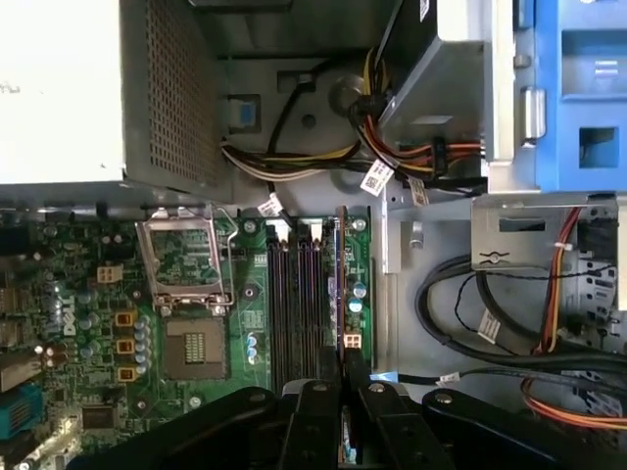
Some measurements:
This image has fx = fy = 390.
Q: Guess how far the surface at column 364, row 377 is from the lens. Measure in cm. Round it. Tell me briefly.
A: About 13 cm.
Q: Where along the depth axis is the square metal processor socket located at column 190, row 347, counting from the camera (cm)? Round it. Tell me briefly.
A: 26 cm from the camera.
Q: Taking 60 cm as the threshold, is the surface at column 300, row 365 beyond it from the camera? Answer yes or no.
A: No.
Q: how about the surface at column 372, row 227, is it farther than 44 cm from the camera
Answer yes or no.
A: No.
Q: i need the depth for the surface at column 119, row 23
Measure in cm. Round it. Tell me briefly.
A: About 11 cm from the camera.
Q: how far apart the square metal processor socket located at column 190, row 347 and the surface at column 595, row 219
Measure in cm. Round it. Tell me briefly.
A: About 26 cm.
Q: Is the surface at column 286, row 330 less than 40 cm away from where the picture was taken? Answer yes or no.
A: Yes.
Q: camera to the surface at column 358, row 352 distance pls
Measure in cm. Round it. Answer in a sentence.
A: The surface at column 358, row 352 sits about 15 cm away.
